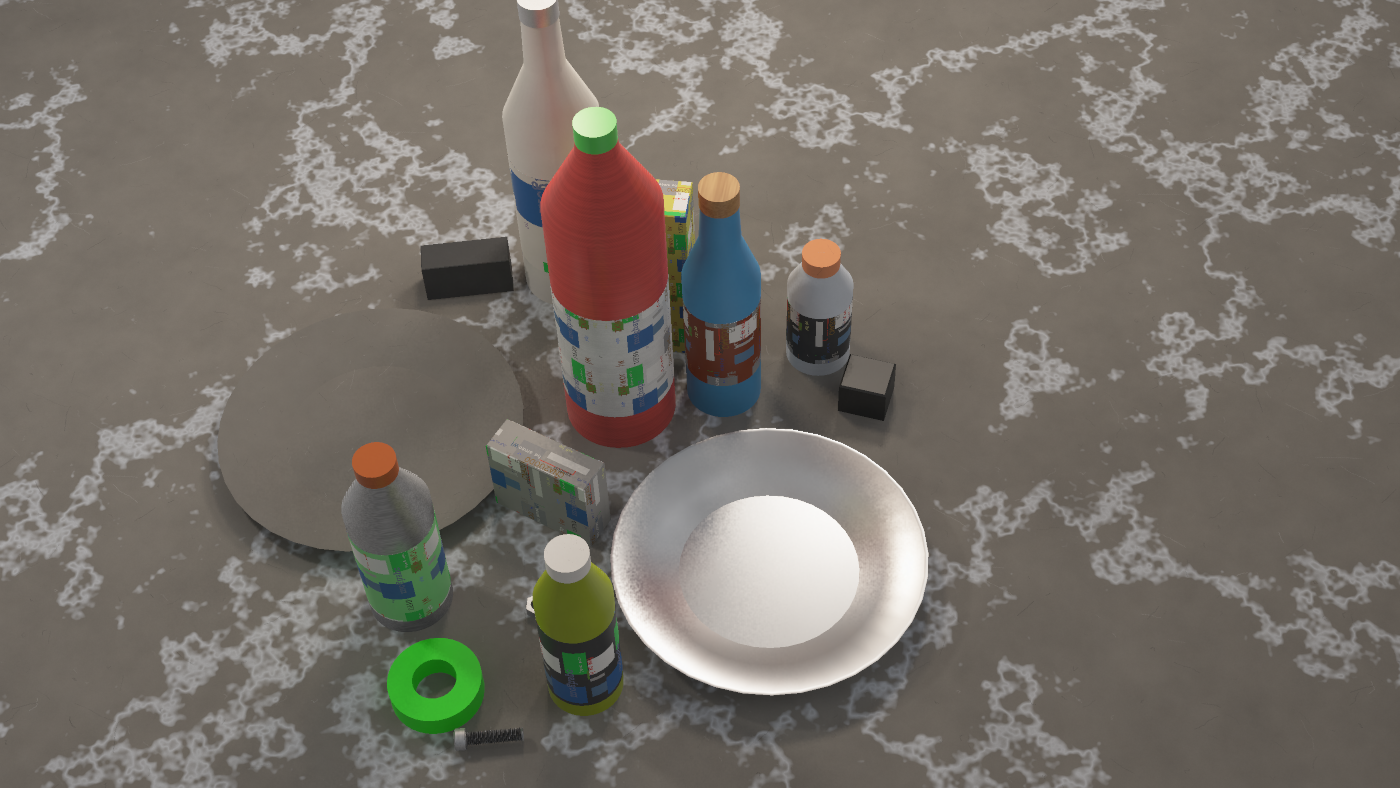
What is the depth value of the spot at pixel 293,744? Report lengths in m.

Estimated at 1.33 m.

Estimate the distance from the camera to the plate at 769,561. Report lengths in m.

The plate at 769,561 sits about 1.41 m away.

Tell me if the bottle at 577,629 is beyond 0.5 m from the camera. Yes or no?

Yes

How far into the scene is the spot at pixel 195,15, counting from the camera? Report lengths in m.

That's 1.82 m.

